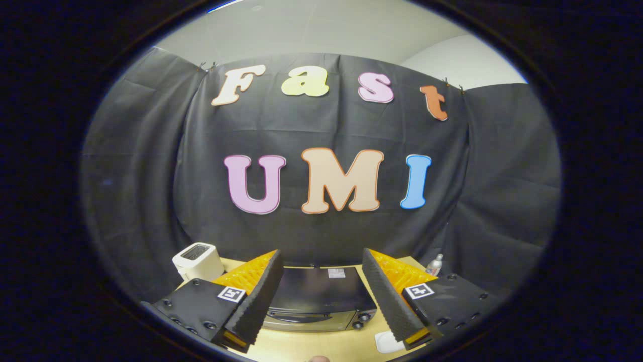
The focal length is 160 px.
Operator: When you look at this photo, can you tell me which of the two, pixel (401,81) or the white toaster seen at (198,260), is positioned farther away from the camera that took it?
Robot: pixel (401,81)
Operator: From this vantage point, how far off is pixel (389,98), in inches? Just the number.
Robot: 27.0
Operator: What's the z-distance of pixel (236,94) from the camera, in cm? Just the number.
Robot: 63.5
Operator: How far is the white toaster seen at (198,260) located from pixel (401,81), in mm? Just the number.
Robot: 1333
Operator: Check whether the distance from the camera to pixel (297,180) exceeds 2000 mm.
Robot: No
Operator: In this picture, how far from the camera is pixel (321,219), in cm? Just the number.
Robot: 72.7
